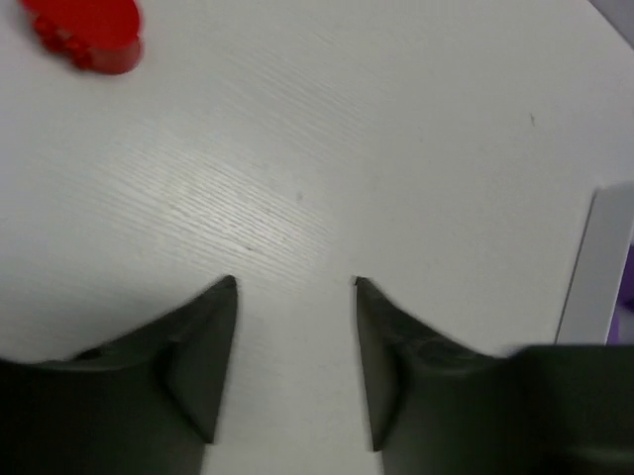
**Question:** Along the viewing direction, how far away is the spot at (75,52)?
**Answer:** 0.210 metres

**Question:** I need to know if the spot at (184,224) is closer than 0.1 metres to the camera.
**Answer:** no

**Question:** For this image, determine the depth of the spot at (506,276).
**Answer:** 0.354 metres

**Question:** How far apart are the spot at (533,32) and the spot at (169,348) in real space, point to point?
**Answer:** 0.452 metres

**Question:** Between the spot at (28,286) and the spot at (137,336), which is at greater depth?
**Answer:** the spot at (28,286)

**Question:** camera to the spot at (169,348) longer than camera to the spot at (533,32)?
**Answer:** no

